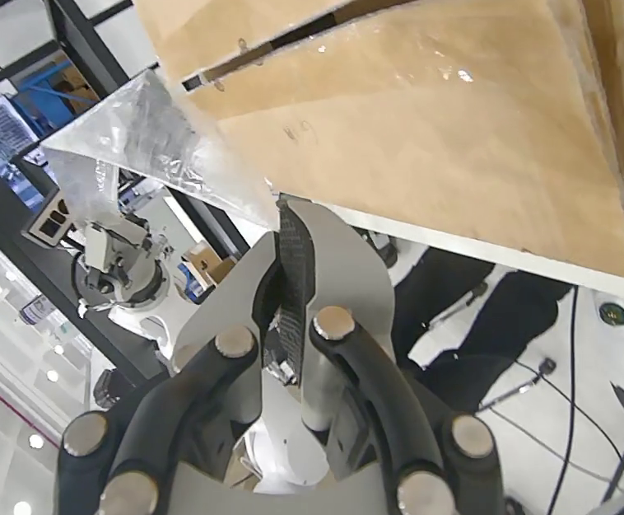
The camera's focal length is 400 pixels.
Question: distance from camera to the spot at pixel 561,241? Roughly is fine. Write numbers in words.
Answer: Sixteen centimetres

Question: Which one is less deep in the scene, the spot at pixel 523,236 or the spot at pixel 348,264?
Answer: The spot at pixel 348,264

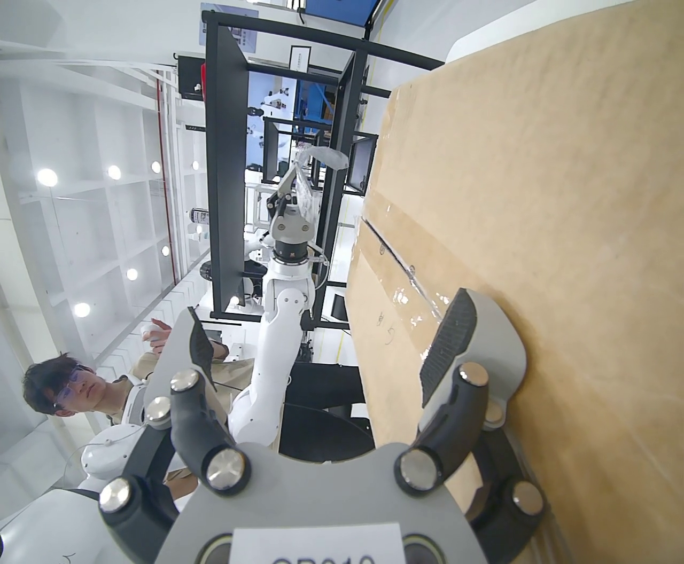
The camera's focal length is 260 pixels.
Question: distance from camera to the spot at pixel 527,314? Roughly is fine. Write numbers in words.
Answer: Nine centimetres

Question: Which one is less deep in the scene, the spot at pixel 483,233 or the spot at pixel 596,182?
Answer: The spot at pixel 596,182

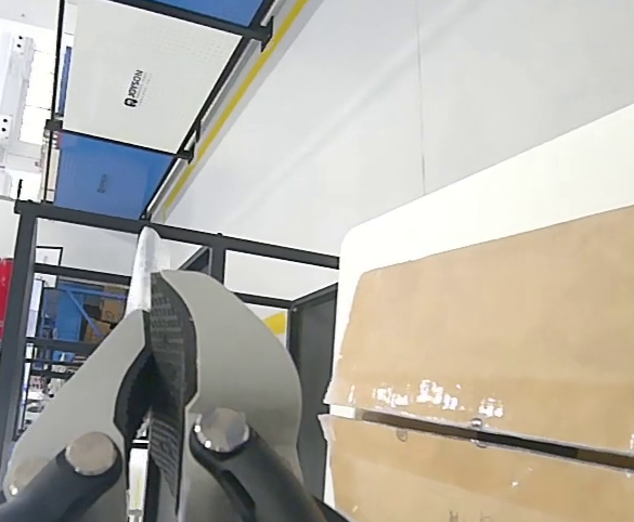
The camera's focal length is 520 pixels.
Question: distance from camera to the spot at pixel 62,511? Roughly is fine. Write numbers in words.
Answer: Seven centimetres

Question: Which one is less deep in the scene, the spot at pixel 417,310 or the spot at pixel 87,508?
Answer: The spot at pixel 87,508

